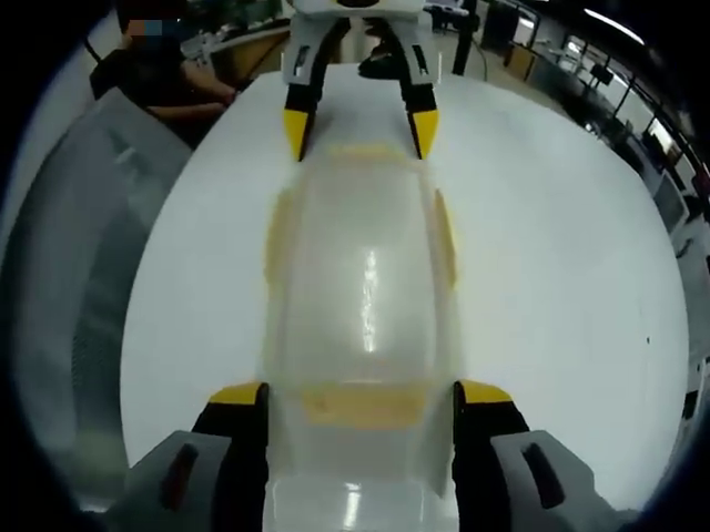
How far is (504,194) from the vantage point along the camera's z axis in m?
0.17

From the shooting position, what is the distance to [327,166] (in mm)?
182

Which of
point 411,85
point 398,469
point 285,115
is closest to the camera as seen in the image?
point 398,469

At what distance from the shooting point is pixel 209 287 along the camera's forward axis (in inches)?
5.59

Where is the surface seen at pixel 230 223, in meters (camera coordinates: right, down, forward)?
(-0.101, -0.039, 0.162)

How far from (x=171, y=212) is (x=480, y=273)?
0.904 feet

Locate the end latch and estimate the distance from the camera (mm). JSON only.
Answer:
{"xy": [356, 405], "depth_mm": 115}

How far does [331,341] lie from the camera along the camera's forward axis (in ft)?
0.42

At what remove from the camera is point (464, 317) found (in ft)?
0.44

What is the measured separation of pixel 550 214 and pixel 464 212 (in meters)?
0.11

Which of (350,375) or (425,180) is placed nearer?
(350,375)

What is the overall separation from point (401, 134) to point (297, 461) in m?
0.28

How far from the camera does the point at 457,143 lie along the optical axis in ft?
0.66

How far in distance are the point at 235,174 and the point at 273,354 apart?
165 mm

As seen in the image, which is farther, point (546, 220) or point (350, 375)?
point (546, 220)

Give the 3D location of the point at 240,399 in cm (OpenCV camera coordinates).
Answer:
(-5.1, 5.5, 8.1)

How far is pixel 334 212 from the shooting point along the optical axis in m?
0.16

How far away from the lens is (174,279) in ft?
0.47
